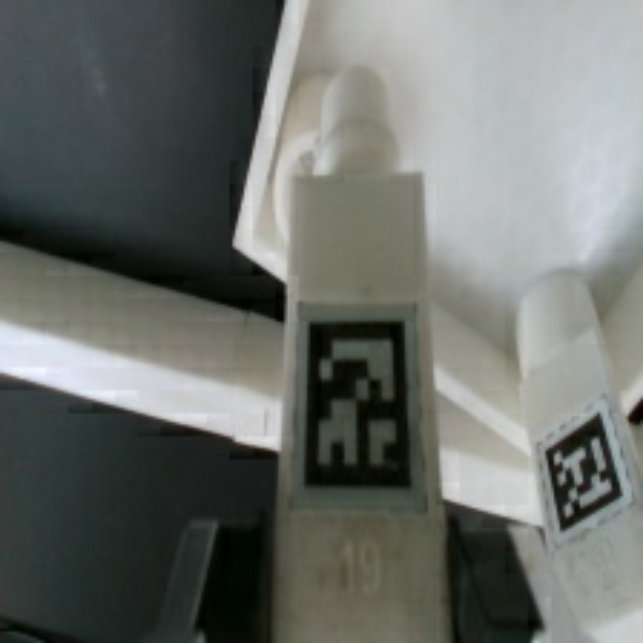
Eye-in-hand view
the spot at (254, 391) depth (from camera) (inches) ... 8.0
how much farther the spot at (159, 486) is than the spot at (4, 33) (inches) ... 4.1
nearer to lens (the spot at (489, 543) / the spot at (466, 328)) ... spot at (489, 543)
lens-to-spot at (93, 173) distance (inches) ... 7.9
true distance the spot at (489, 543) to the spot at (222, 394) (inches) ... 5.8
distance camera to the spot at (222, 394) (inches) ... 8.1
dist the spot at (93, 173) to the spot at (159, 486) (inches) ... 5.0
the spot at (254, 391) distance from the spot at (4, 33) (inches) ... 5.1
